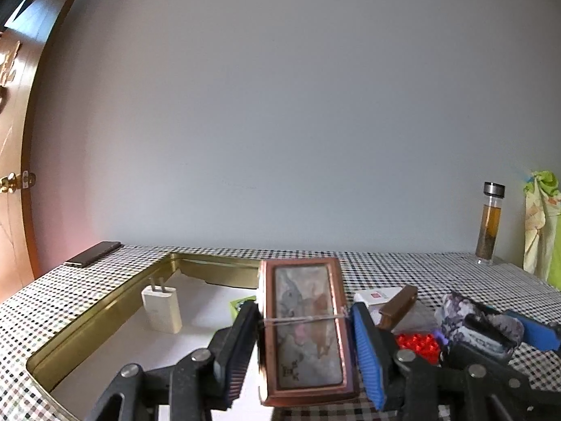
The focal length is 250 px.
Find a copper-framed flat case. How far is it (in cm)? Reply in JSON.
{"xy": [306, 345], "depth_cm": 10.1}
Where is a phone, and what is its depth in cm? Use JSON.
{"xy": [93, 253], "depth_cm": 40.5}
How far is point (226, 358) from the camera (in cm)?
7.5
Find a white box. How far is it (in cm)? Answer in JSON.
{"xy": [377, 294], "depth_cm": 31.2}
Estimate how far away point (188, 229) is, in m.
0.54
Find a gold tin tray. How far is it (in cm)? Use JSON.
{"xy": [104, 313], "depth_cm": 18.6}
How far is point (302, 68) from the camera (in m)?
0.46
